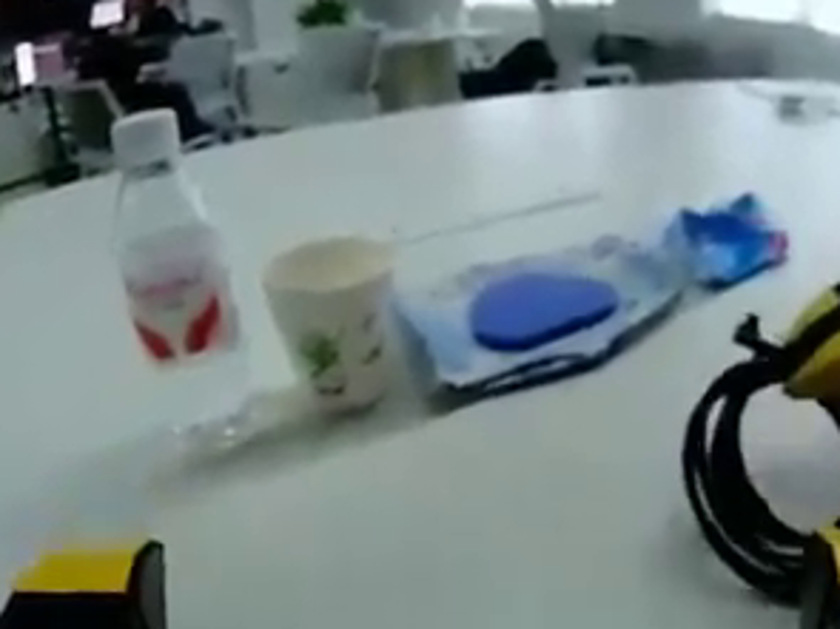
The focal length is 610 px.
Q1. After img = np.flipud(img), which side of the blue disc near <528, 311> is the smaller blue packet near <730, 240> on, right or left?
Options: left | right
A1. right

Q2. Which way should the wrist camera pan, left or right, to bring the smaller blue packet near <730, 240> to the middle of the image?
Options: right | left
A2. right

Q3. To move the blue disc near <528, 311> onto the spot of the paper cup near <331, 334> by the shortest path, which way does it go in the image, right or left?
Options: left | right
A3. left

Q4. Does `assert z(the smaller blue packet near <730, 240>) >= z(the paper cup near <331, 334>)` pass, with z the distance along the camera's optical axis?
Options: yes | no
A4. yes

